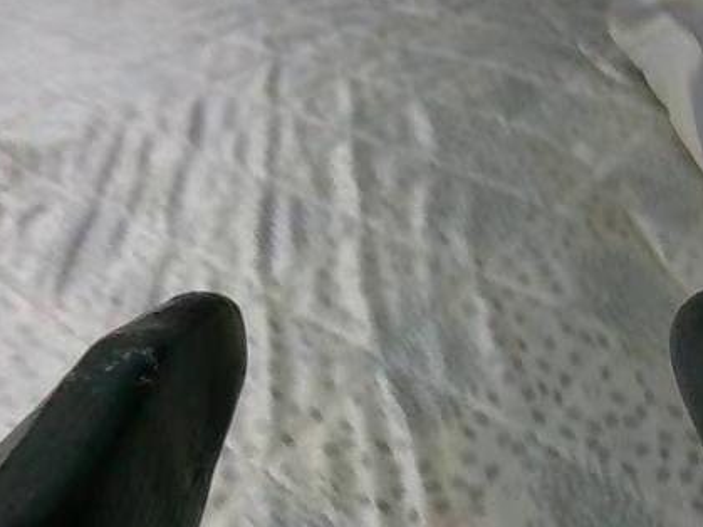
### Of the two, the spot at (505,29) and the spot at (599,386), which is closest to the camera?
the spot at (599,386)

### I'm wondering how far the mattress at pixel (415,338) is from the spot at (7,173). Report lengths in centimeters.
40.0 cm

### Does the spot at (576,445) lie farther from the camera than the spot at (7,173)? Write 1 for yes and 0 for no.
0

### quick q: the mattress at pixel (415,338) under 50 cm from the cam? Write 1 for yes and 0 for no.
1

### Need depth of the spot at (374,363) from the camera. Report lengths in centimeters.
40.0 cm

### Any idea how far the spot at (638,408) is from the spot at (576,445) (centimeters)?
4.6 cm

